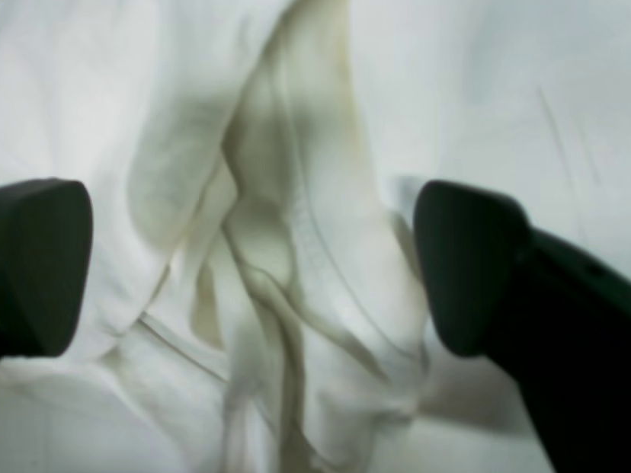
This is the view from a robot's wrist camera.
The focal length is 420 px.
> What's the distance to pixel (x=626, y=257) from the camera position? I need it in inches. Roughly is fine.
6
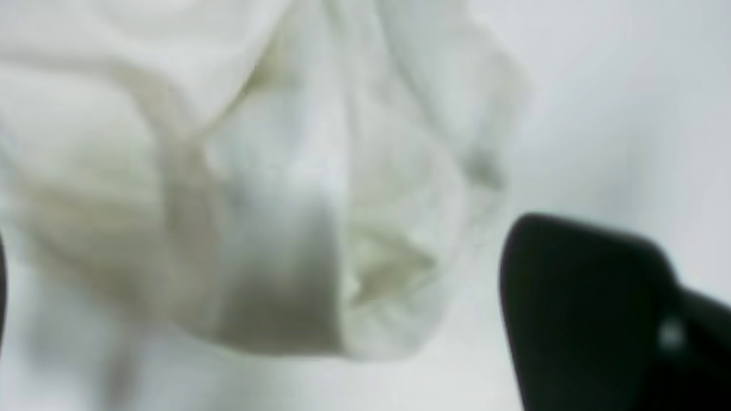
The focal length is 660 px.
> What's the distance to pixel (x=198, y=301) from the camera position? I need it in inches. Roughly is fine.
8
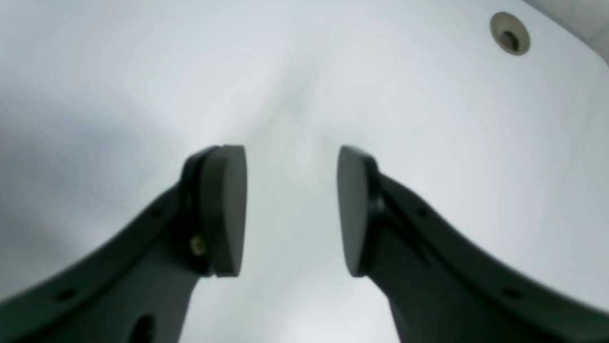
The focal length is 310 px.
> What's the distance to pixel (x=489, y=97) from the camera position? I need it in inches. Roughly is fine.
16
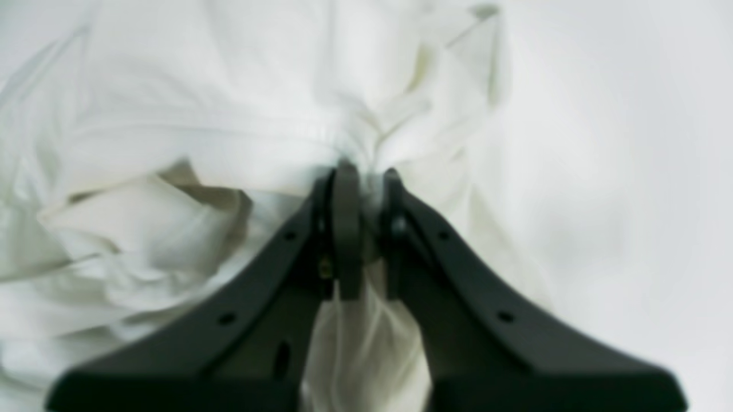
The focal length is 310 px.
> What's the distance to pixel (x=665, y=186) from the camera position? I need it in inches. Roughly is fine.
6
